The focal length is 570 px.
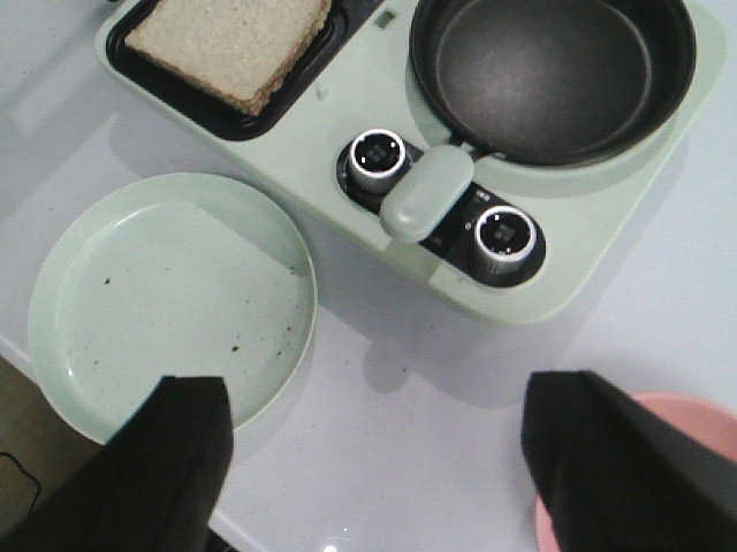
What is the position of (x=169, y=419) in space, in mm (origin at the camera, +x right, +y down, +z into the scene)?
(-32, 26, 94)

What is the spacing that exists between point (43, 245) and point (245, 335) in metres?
0.17

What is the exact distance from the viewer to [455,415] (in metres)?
0.35

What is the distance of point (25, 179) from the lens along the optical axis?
422 millimetres

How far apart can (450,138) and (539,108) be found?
58 millimetres

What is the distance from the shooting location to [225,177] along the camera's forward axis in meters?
0.39

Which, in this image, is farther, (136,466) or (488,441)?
(488,441)

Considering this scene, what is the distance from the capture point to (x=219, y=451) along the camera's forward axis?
10.3 centimetres

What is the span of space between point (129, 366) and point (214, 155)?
160 millimetres

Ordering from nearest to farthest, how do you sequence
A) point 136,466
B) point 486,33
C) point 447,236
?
point 136,466, point 447,236, point 486,33

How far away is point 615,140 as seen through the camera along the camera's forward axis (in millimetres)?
330

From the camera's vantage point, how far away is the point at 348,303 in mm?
377

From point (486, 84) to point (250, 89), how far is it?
14.7cm

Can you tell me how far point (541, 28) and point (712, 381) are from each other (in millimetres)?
245

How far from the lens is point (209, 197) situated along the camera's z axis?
0.40 m

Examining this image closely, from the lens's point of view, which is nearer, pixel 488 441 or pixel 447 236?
pixel 447 236

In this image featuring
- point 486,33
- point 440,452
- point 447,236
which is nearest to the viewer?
point 447,236

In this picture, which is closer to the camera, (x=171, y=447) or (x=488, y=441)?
(x=171, y=447)

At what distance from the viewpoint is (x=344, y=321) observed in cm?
37.3

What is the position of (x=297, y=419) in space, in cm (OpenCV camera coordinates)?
(-4.2, 9.8, 35.5)

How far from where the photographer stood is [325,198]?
33.7cm

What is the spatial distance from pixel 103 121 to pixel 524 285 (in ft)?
1.09

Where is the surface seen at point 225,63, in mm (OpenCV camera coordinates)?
(-88, -125, 358)
